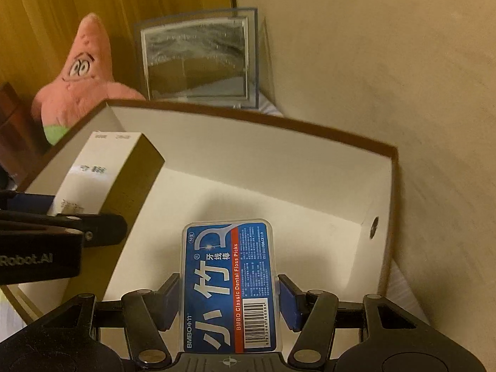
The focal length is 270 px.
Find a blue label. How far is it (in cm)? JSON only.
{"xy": [229, 315], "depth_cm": 11.8}
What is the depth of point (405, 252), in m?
0.23
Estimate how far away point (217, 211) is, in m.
0.31
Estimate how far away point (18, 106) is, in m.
0.33
